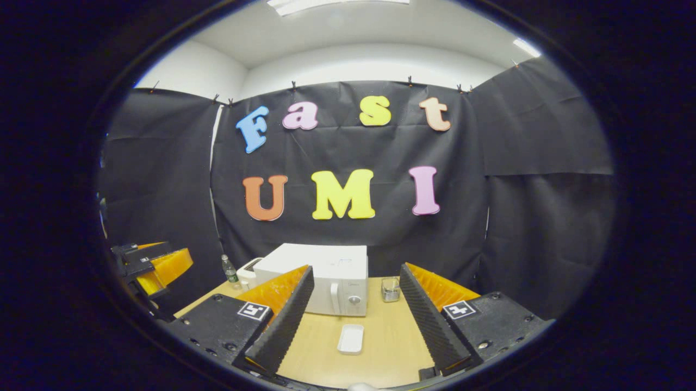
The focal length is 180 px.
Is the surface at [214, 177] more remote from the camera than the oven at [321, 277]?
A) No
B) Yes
B
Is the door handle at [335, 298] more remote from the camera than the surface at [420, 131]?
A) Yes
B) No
B
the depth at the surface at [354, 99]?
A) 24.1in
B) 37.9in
B
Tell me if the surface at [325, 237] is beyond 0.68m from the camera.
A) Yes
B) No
A
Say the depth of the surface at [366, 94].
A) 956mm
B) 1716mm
A
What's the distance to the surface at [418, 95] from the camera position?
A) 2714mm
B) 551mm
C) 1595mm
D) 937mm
D
